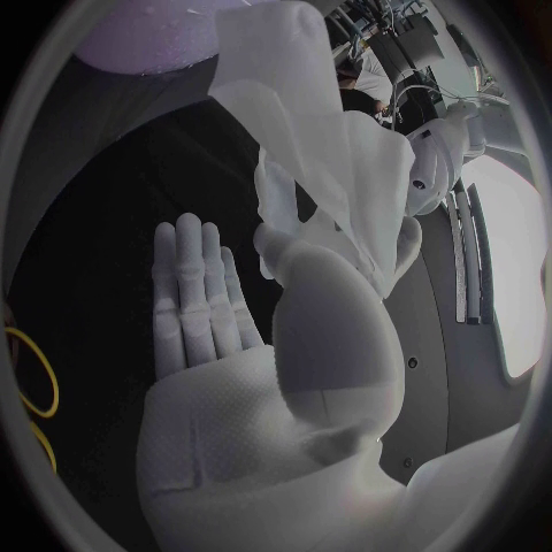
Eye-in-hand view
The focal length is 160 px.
Prompt: How far away does pixel (239, 254) sit from the point where this was shot? Roughly is fine. Don't use digits.
Response: six hundred forty-nine millimetres

Prompt: In this picture, how far from the camera is pixel (257, 276)? Roughly is fine. Don't use digits.
Response: six hundred eighty-nine millimetres

Prompt: Please determine how far apart pixel (217, 222) and pixel (251, 212) are. Roughly is fine. Don't use digits.
Response: two hundred four millimetres

Prompt: At what distance from the camera does pixel (251, 212) appear? Roughly is fine. Don't use digits.
Response: seven hundred forty-five millimetres

Prompt: Say which is nearer to the lens: pixel (217, 222) or pixel (248, 230).
Response: pixel (217, 222)

Prompt: Compute the depth of pixel (174, 219) in camera coordinates. Roughly is fine. Don't use digits.
Response: four hundred sixty-eight millimetres

